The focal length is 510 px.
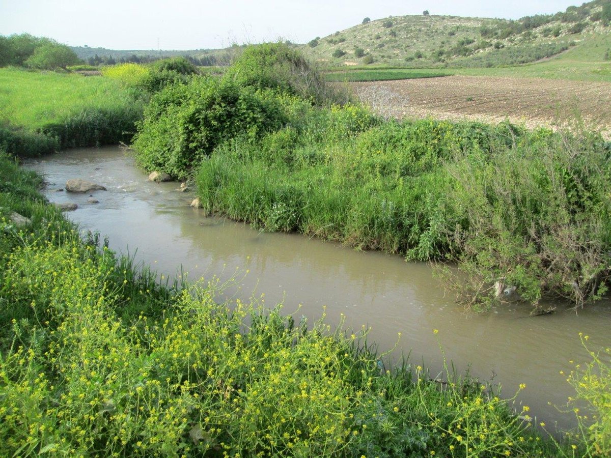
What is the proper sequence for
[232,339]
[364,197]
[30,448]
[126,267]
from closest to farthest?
[30,448] < [232,339] < [126,267] < [364,197]

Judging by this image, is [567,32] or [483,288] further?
[567,32]

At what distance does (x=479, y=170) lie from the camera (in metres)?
7.40

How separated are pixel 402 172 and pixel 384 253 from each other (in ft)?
7.64

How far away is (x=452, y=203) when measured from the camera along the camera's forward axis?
7.39 metres

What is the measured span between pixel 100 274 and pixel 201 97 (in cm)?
745

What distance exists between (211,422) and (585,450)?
261 cm

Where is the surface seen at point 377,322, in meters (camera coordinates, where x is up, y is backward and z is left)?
(-1.11, -6.07, -0.85)

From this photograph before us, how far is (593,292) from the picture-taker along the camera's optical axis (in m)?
6.21

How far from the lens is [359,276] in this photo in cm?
747

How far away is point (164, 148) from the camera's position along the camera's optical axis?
480 inches

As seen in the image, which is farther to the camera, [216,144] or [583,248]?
[216,144]

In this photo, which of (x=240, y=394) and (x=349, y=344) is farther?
(x=349, y=344)

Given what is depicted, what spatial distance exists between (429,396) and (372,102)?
12457 mm

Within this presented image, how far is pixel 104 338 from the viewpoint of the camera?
387cm

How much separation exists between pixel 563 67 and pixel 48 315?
4921 centimetres

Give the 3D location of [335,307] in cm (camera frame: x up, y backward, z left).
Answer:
(-99, -643, -37)

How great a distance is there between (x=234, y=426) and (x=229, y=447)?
0.17 m

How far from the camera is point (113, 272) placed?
592cm

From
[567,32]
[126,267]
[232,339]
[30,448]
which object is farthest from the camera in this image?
[567,32]

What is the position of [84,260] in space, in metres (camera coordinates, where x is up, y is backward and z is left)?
(-0.38, -6.13, 2.63)

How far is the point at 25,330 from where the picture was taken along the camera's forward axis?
455cm

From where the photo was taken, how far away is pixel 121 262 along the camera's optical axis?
6387 mm
